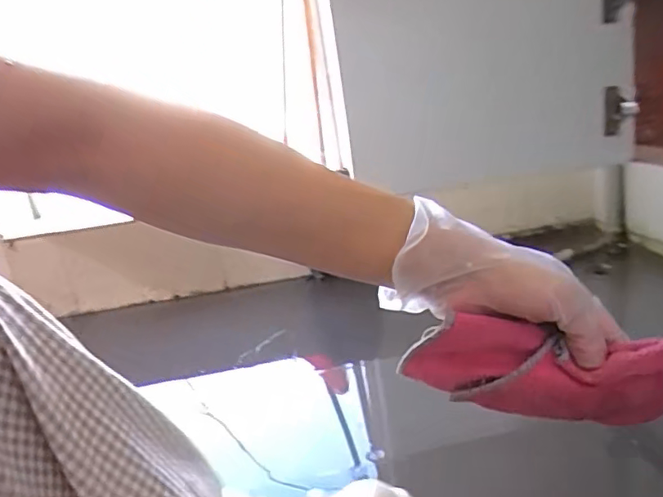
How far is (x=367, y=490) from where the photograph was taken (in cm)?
49.6

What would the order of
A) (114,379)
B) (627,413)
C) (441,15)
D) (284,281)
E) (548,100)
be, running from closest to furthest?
(627,413) < (114,379) < (441,15) < (548,100) < (284,281)

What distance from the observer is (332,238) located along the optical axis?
318 millimetres

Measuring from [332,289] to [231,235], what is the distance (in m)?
1.17

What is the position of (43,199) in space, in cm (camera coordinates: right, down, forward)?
(-73.1, -12.4, 147.2)

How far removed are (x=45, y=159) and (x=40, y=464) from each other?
17.2 cm

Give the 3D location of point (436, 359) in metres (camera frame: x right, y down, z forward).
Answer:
(0.065, 0.069, 0.340)

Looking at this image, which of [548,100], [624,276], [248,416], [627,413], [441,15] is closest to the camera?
[627,413]

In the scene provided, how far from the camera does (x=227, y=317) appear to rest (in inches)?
59.72

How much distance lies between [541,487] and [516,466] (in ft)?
0.17

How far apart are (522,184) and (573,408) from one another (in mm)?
1024

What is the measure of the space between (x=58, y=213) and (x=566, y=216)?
1.32 m

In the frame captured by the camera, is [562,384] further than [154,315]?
No

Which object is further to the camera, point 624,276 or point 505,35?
point 624,276

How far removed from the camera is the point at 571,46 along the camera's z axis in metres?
0.84

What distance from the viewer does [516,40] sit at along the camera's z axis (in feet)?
2.74

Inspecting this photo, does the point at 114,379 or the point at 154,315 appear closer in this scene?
the point at 114,379

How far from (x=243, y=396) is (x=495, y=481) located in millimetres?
1063

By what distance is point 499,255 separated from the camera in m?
0.31

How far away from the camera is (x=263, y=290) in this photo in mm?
1497

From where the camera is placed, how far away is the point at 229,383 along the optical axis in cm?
174.1

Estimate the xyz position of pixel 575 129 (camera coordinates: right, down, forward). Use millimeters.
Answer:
(513, -250, 1133)

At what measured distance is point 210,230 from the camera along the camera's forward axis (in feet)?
1.02
